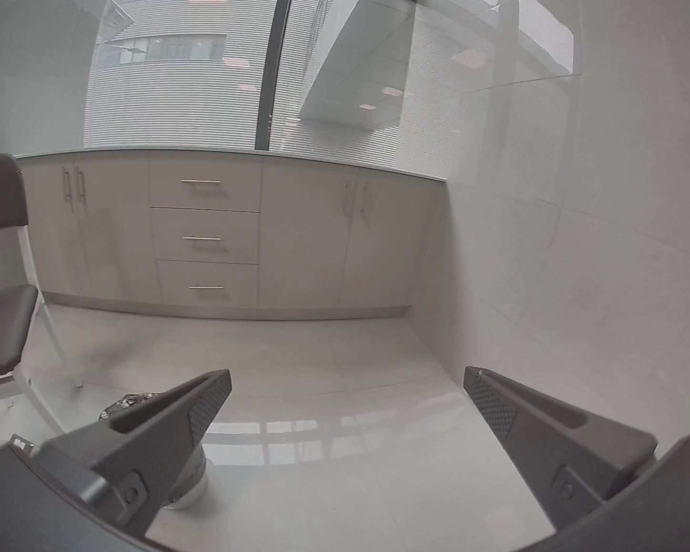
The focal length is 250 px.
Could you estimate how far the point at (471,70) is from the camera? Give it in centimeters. 76.5
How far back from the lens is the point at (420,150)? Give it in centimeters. 118.8
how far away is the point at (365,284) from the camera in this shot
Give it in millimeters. 1193
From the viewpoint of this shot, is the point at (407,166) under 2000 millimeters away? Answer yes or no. yes
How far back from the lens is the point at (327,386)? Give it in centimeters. 91.2
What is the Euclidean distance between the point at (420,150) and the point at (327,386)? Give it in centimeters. 121.7
